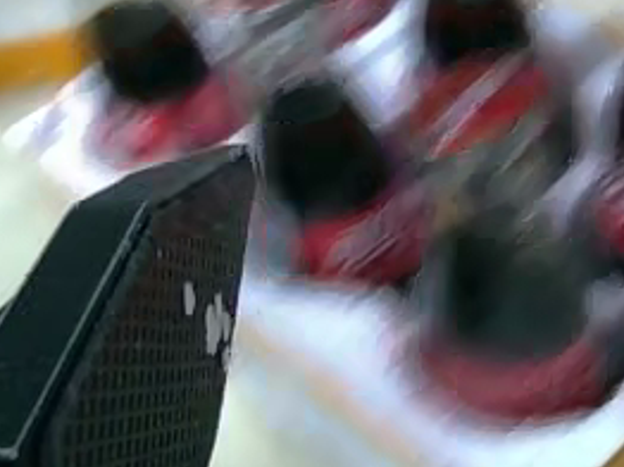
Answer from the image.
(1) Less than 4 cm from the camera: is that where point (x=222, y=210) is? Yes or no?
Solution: No
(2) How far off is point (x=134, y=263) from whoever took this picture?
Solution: 7.3 cm
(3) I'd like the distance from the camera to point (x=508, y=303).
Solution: 22.2 cm
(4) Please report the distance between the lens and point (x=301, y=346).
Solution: 26.6 cm
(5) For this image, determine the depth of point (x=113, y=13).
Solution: 31.3 cm
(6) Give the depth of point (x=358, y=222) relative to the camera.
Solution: 27.5 cm
